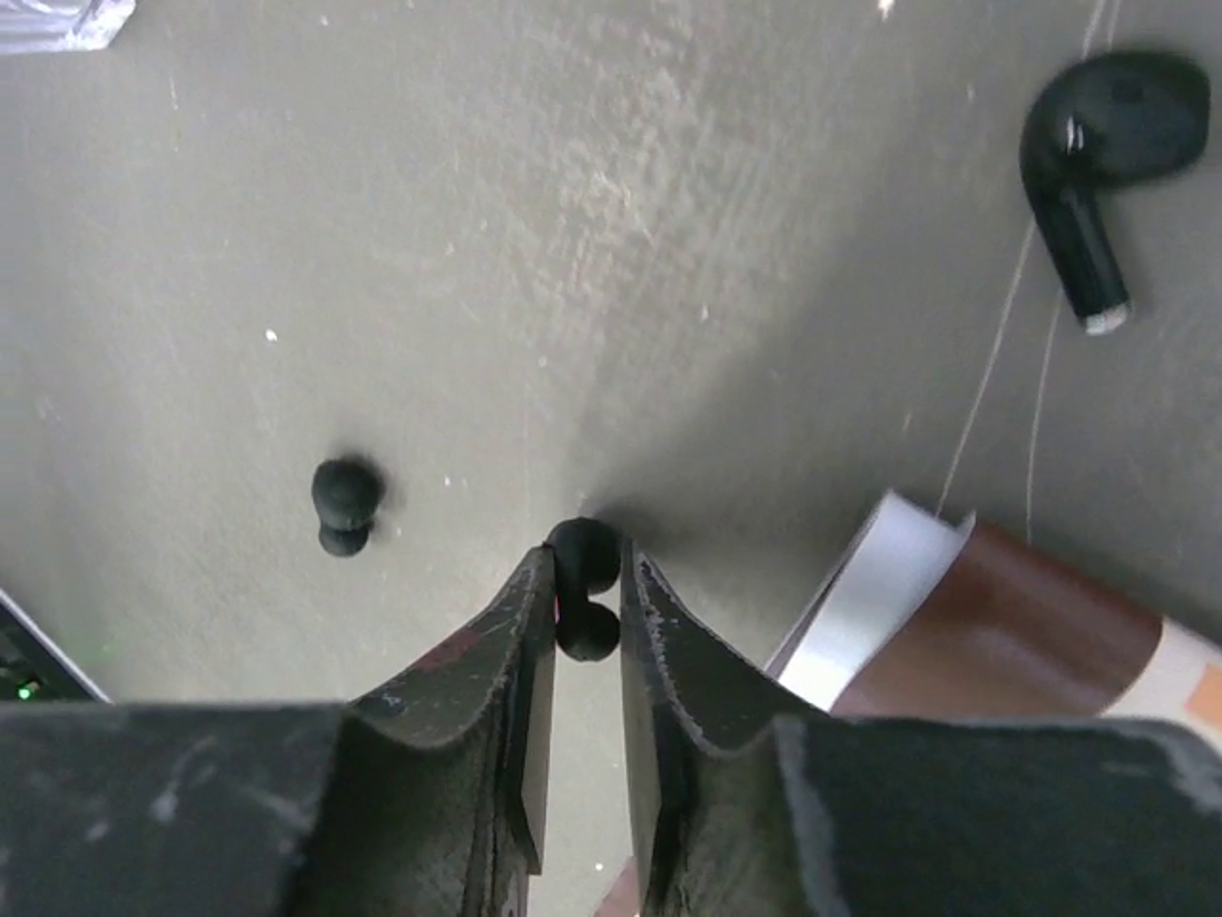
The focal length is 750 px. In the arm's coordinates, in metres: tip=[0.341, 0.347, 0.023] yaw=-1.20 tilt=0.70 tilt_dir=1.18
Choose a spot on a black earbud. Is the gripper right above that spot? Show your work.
Black earbud: at (1121, 119)
Going straight down, the gripper lands at: (592, 566)
Error right in the picture ≈ 0.069 m
Error up in the picture ≈ 0.081 m
Picture right, in the arm's axes = (cos(yaw), sin(yaw)) = (cos(-1.20), sin(-1.20)) = (0.362, -0.932)
Picture up, in the arm's axes = (-sin(yaw), cos(yaw)) = (0.932, 0.362)
Move = error right · picture right + error up · picture up = 0.069 · (0.362, -0.932) + 0.081 · (0.932, 0.362) = (0.100, -0.035) m
Target = tip + move = (0.341, 0.347) + (0.100, -0.035) = (0.441, 0.312) m
Distance to move = √(0.100² + (-0.035)²) = 0.106 m
Lined up (within 0.02 m)? 0.106 ≥ 0.02, so no
